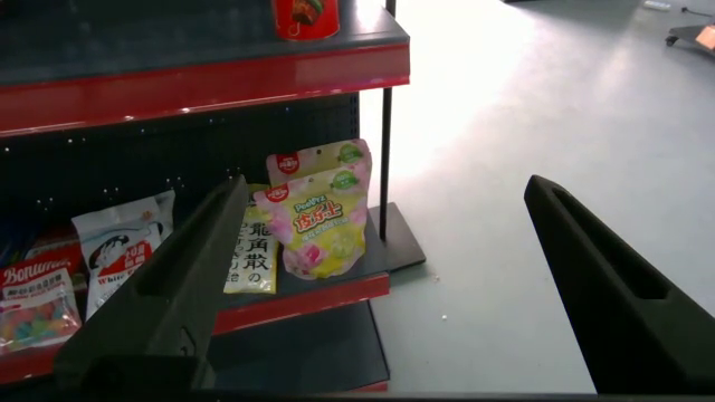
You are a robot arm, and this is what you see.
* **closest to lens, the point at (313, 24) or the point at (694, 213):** The point at (313, 24)
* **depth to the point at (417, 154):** 1.65 metres
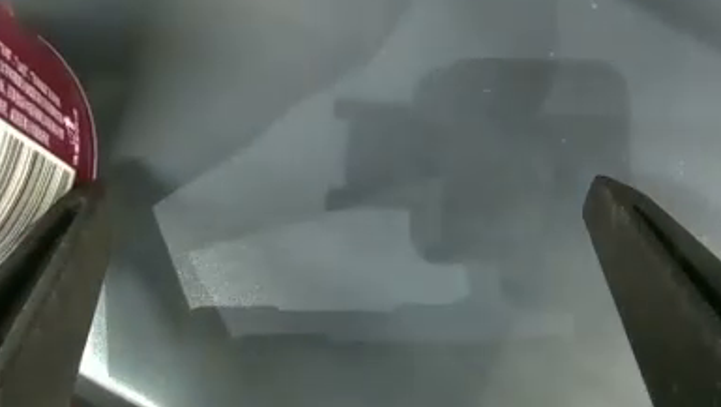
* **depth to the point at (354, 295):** 0.13 metres
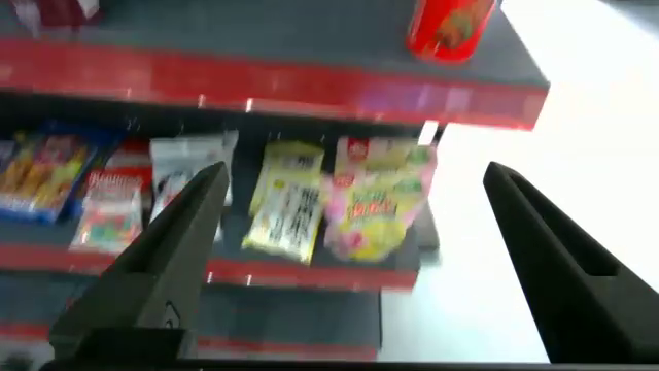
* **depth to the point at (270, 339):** 0.93 metres
